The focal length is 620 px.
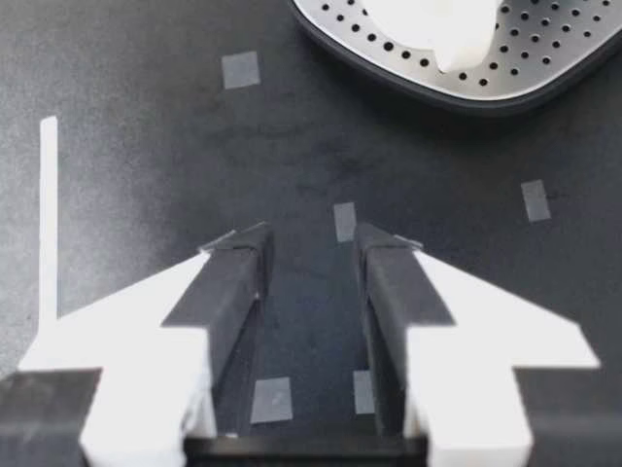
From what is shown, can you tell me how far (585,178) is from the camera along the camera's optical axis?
28.8cm

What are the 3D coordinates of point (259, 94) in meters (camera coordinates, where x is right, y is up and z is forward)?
(-0.025, 0.077, 0.321)

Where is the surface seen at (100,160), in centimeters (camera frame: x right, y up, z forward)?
(-10.9, 4.4, 32.7)

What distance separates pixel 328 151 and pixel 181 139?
7.8cm

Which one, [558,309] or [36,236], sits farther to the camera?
[36,236]

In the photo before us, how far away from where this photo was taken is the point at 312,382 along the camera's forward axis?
11.30 inches

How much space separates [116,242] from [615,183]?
0.798 ft

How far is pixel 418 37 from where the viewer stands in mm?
275

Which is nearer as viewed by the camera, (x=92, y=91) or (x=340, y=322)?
(x=340, y=322)

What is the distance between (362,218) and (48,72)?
195mm

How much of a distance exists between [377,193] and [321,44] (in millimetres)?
75

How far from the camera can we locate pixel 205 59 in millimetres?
330

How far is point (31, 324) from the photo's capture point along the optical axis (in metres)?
0.313

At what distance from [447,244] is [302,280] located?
0.231 ft

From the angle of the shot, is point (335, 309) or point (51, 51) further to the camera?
point (51, 51)

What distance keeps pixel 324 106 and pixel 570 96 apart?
0.391ft

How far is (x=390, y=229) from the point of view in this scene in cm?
29.7

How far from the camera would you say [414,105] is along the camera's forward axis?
0.308 metres

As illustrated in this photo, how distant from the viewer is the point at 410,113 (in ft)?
1.008

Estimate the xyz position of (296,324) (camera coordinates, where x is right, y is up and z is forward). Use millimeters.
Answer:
(-5, -39, 294)

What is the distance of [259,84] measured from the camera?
1.059ft
